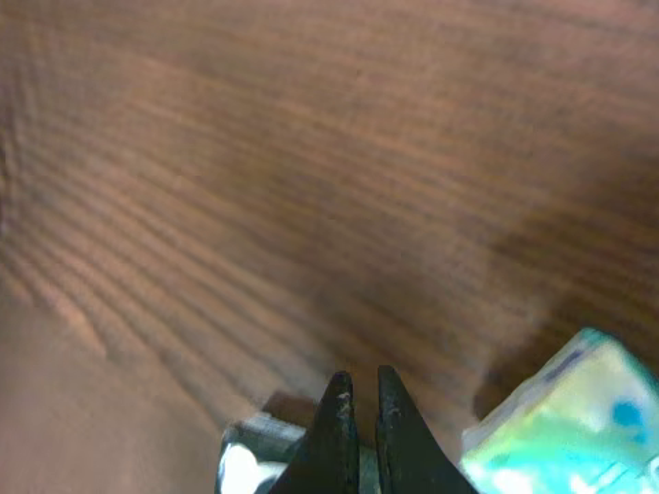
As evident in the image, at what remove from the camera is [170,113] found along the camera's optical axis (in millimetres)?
213

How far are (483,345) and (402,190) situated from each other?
0.201 feet

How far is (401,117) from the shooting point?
0.165 metres

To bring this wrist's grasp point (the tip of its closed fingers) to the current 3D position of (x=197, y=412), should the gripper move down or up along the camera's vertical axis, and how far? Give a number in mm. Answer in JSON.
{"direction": "down", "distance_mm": 37}

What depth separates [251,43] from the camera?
0.644 feet

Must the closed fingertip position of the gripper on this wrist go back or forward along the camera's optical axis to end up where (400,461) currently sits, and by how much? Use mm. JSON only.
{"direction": "back", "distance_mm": 36}

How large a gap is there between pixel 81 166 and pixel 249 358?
0.139 m

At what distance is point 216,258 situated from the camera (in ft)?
0.642

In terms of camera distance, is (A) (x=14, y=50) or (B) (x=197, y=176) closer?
(B) (x=197, y=176)

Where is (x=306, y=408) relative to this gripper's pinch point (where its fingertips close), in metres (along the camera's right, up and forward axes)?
(-0.013, -0.028, 0.077)

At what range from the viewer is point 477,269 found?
0.149 m

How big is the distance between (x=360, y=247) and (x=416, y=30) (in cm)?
8.4

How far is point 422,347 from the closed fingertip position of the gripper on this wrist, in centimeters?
6.7

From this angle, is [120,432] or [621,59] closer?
[621,59]

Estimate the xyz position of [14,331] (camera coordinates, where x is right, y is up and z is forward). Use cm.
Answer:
(-17.1, -4.6, 25.0)

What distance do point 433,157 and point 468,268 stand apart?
1.65 inches

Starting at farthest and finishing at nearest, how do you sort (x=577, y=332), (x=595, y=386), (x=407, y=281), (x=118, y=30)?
(x=118, y=30), (x=407, y=281), (x=577, y=332), (x=595, y=386)

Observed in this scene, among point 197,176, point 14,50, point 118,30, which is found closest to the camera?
point 197,176

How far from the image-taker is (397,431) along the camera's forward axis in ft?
0.217

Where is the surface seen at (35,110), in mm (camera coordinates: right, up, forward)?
(-165, 77, 256)

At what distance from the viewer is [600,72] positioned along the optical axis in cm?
13.7

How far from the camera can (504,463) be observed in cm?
11.5

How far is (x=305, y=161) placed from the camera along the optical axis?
180 mm

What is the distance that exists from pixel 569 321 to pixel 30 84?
0.298m

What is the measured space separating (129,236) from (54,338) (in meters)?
0.072

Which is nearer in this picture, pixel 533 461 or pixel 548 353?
pixel 533 461

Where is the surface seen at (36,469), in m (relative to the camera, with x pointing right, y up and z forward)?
(-0.149, -0.114, 0.234)
